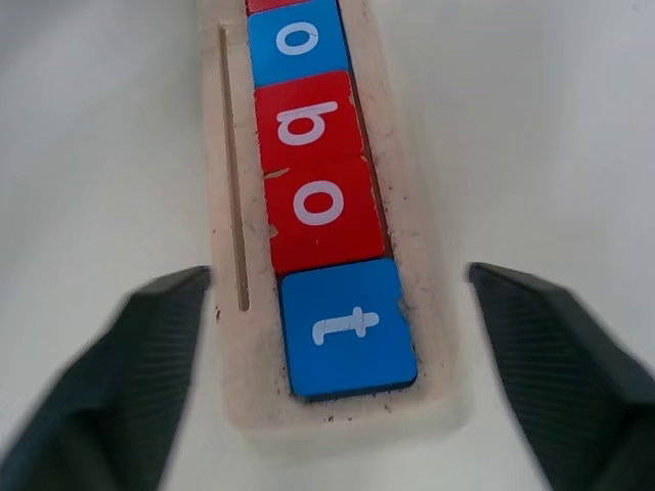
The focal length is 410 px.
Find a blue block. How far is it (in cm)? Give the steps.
Position in the image: (346, 329)
Endpoints: (335, 267), (356, 393)
Apparent span = √((356 - 335)² + (393 - 267)²) = 128 px
Actual span ≈ 3.0 cm
Distance from the camera = focal length · actual span / apparent span = 410 · 3.0 / 128 = 9.6 cm
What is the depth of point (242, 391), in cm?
10.0
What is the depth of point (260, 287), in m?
0.109
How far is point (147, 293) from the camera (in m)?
0.077
